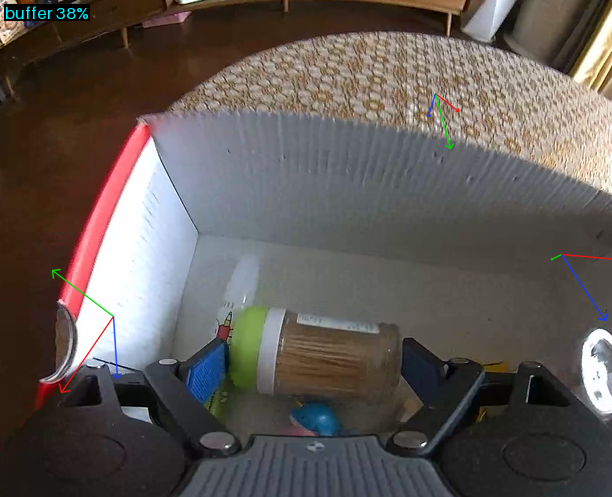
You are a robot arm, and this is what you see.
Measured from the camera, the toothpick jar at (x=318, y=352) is 12.1 centimeters away.
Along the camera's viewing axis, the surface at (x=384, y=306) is 19.9 centimeters out.
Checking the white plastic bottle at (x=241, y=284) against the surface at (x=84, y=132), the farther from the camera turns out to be the surface at (x=84, y=132).
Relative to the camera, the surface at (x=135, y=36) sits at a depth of 126.8 centimeters.
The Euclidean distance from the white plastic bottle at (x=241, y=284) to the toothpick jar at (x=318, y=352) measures 9.7 centimeters.
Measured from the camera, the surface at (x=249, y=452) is 5.4 centimeters away.
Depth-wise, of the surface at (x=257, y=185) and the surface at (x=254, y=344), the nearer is the surface at (x=254, y=344).
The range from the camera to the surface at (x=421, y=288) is 20.4 centimeters.
